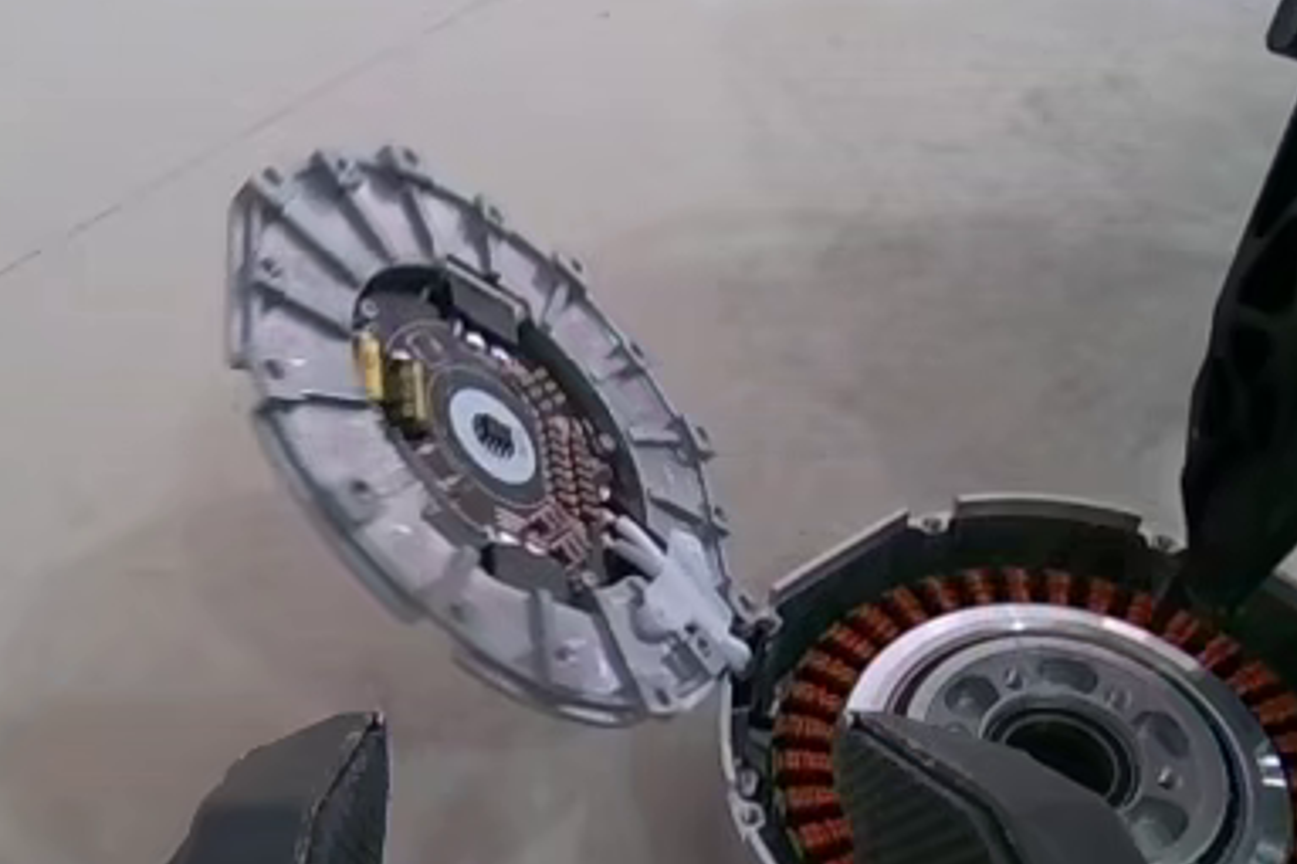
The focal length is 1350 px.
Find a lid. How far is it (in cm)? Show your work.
Position in the image: (489, 452)
Edges: (289, 174), (675, 710)
Size in the image = sqrt((675 - 289)^2 + (710 - 174)^2) = 661 px
Physical size: about 8.2 cm
Depth = focal length * physical size / size in the image = 1350 * 8.2 / 661 = 16.7 cm
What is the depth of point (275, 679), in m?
0.237
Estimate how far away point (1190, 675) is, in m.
0.190
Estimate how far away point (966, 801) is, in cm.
8.3
